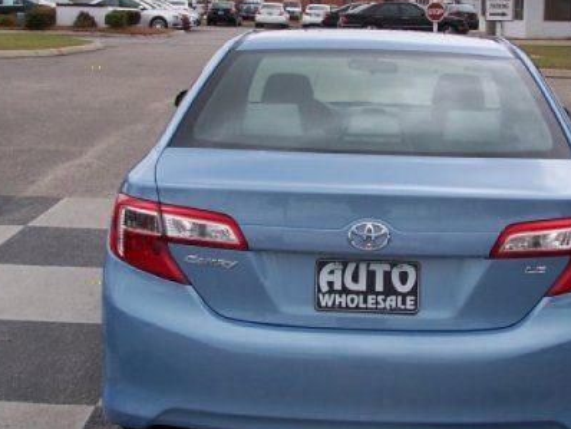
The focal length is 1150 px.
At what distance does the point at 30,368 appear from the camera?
18.5ft

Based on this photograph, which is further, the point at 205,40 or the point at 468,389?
the point at 205,40

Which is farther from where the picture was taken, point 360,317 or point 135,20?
point 135,20

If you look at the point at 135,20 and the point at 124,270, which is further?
the point at 135,20

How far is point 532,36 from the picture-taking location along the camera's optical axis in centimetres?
4279

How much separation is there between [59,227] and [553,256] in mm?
5482

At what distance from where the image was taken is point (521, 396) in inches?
143

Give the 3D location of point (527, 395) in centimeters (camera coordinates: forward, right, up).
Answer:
(365, 78, -58)

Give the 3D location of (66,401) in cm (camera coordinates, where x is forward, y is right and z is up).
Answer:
(522, -97, -83)

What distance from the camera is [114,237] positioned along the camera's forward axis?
4061mm

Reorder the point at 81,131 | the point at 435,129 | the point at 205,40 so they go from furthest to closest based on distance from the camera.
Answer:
the point at 205,40 > the point at 81,131 > the point at 435,129

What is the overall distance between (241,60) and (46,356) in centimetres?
193

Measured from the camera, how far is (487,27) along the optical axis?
1908 inches

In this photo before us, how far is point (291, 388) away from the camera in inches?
144

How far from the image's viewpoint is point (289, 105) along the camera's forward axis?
458 centimetres

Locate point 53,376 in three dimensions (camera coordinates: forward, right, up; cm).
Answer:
(553, -109, -77)

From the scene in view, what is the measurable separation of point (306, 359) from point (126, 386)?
0.66 metres

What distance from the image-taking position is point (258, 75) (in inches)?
190

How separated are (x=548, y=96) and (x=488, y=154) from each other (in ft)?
2.07

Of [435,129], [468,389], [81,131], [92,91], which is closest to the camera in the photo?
[468,389]

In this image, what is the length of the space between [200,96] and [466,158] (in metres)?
1.14

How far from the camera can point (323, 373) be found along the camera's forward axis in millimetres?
3634

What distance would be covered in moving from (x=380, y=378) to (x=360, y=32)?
7.48 feet
